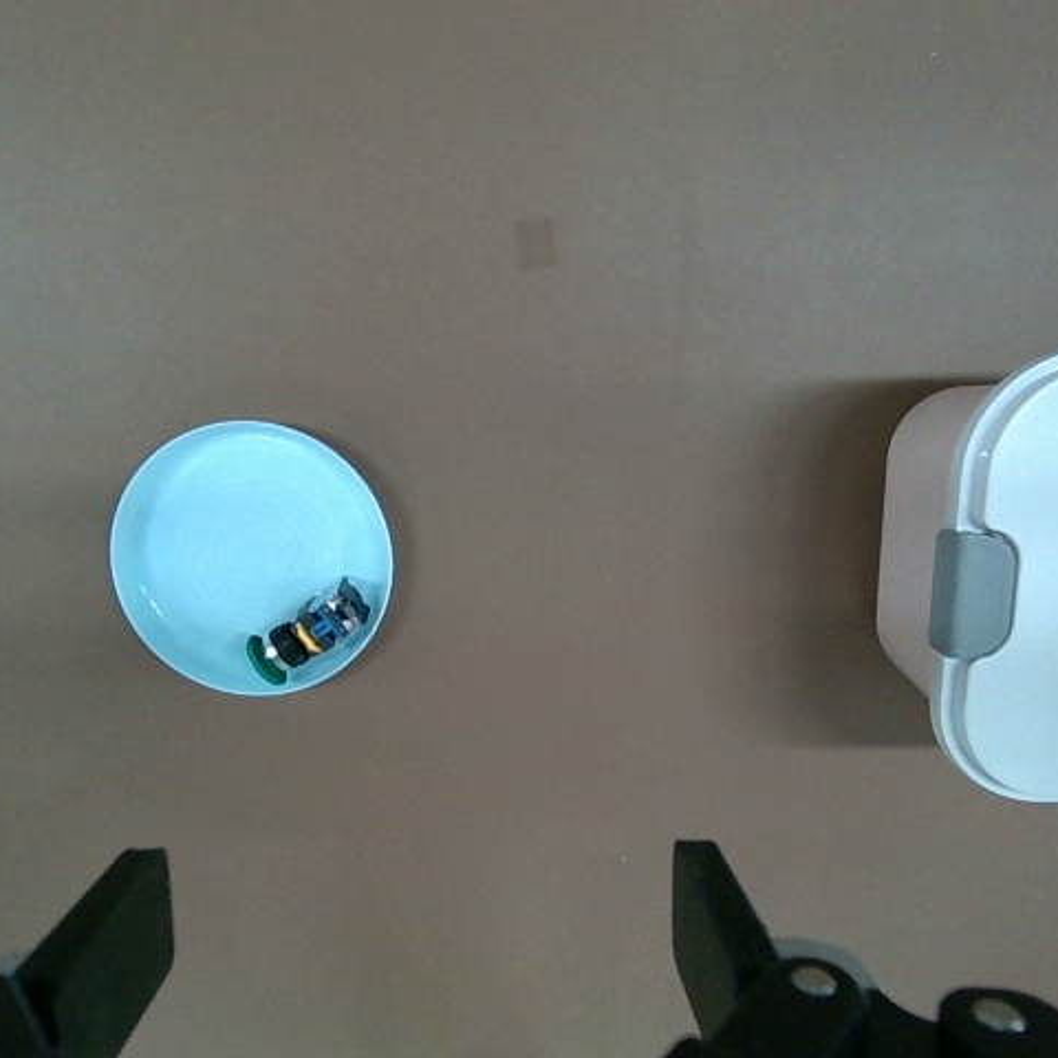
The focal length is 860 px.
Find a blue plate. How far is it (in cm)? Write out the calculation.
Pixel: (245, 516)
Edge pixels: (150, 457), (352, 658)
Span in the image = √((352 − 150)² + (658 − 457)²) = 285 px
Actual span ≈ 18.3 cm
Depth = focal length × actual span ÷ span in the image = 860 × 18.3 ÷ 285 = 55.2 cm
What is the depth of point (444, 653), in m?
0.58
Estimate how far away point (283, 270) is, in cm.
53.2
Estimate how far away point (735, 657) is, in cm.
58.4
